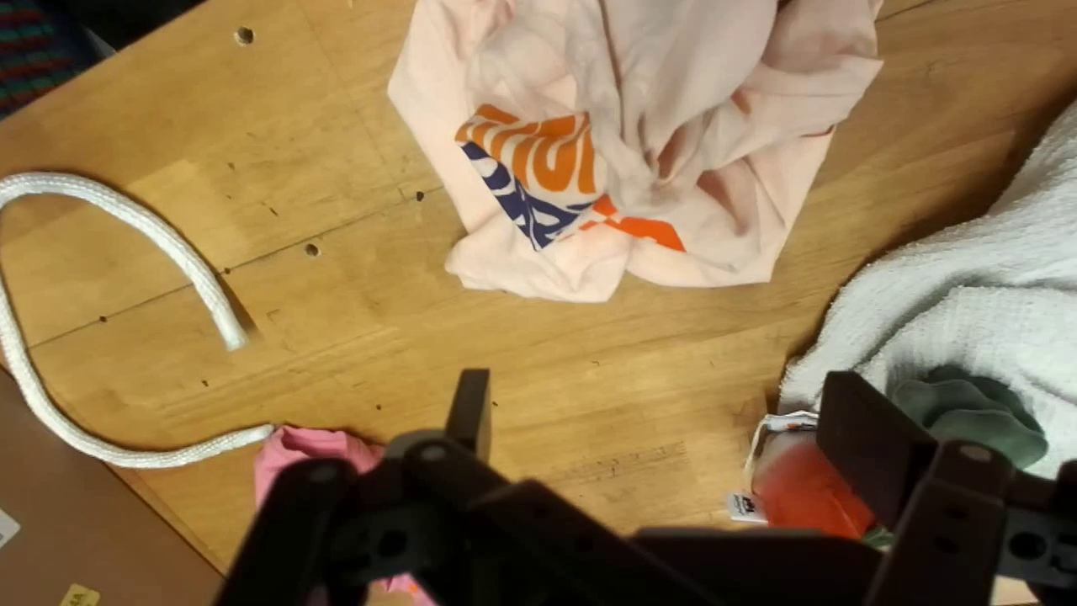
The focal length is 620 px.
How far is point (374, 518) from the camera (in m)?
0.110
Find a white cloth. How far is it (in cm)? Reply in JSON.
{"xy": [962, 301], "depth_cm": 33.0}
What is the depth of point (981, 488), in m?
0.103
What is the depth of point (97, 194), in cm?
40.0
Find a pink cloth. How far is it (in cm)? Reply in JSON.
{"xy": [701, 89], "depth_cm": 20.7}
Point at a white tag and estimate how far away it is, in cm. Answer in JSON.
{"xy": [9, 527], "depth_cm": 47.9}
